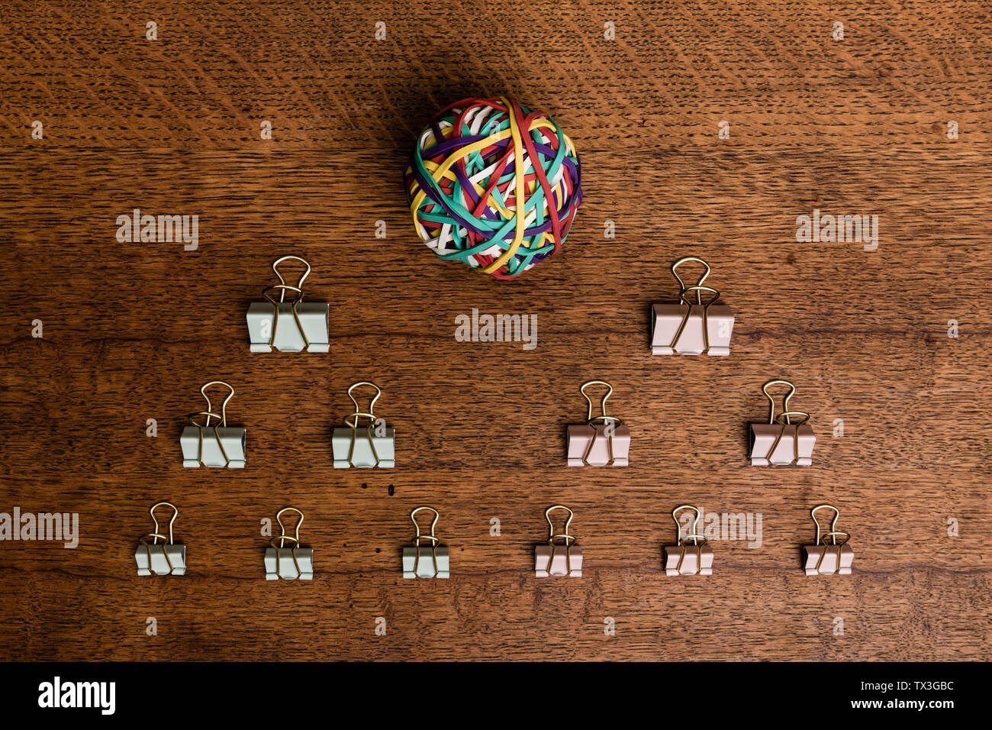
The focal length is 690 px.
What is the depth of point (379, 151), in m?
0.29
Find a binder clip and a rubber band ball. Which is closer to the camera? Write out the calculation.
Binder clip: at (691, 319), depth ≈ 28.3 cm
Rubber band ball: at (494, 185), depth ≈ 23.9 cm
Comparison: 23.9 < 28.3
Closer to the camera: rubber band ball
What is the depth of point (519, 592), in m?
0.31
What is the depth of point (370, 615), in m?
0.31
